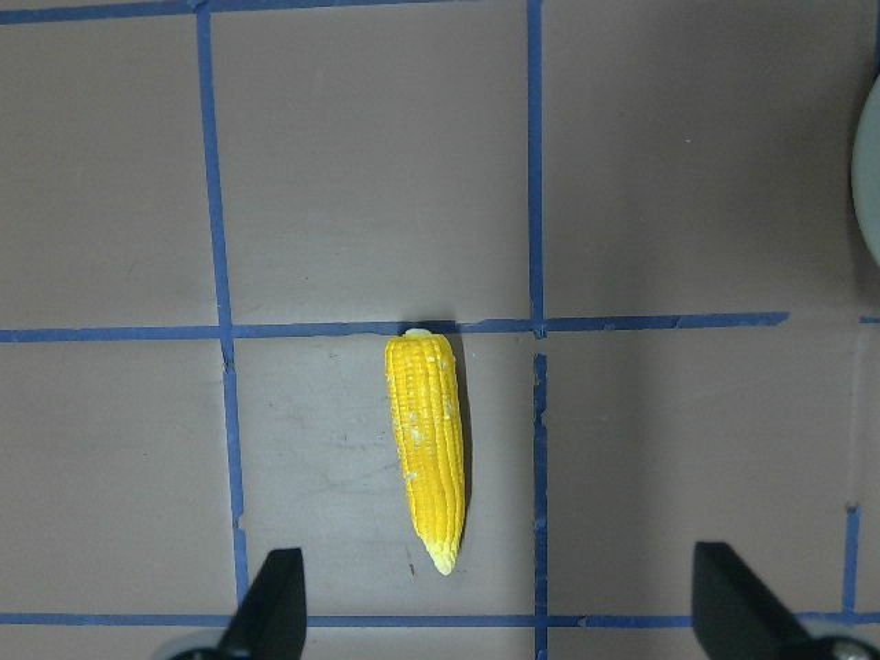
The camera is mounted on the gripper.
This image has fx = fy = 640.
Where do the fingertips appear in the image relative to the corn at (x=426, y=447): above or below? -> below
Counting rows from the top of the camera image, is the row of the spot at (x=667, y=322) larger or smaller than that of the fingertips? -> smaller
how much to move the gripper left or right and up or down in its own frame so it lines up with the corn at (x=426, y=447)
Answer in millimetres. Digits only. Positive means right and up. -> (-27, -57)
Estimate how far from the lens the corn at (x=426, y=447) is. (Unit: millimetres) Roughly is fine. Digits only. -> 452
